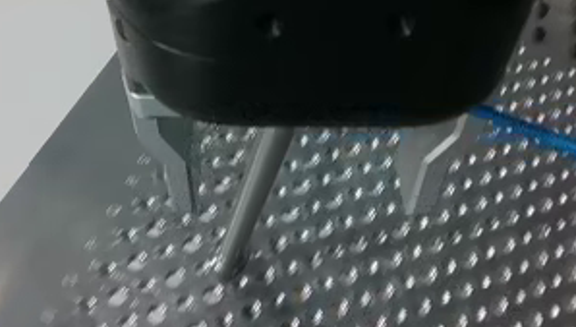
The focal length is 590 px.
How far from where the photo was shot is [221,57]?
0.082 m

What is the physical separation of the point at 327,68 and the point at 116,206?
232mm

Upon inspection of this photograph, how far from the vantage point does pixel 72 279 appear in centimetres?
27.0

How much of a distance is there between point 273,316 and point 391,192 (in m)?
0.105

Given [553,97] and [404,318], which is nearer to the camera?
[404,318]

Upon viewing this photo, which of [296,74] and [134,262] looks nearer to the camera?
[296,74]

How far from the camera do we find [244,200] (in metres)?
0.235

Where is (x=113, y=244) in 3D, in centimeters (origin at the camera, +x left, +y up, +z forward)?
(8.6, -4.0, 28.3)

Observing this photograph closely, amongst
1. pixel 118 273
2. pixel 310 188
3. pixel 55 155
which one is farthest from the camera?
pixel 310 188

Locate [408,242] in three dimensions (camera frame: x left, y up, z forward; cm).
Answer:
(-6.6, -4.4, 32.7)

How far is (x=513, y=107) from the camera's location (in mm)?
408

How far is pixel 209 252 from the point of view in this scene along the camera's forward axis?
294 mm

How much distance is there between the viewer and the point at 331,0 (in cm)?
7.6

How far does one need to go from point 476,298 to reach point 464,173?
0.081 metres

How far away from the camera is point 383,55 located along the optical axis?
0.083m

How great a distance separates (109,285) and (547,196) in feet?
0.866

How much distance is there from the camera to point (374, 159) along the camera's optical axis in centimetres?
35.2

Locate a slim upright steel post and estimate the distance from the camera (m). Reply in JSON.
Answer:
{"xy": [250, 208], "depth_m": 0.238}
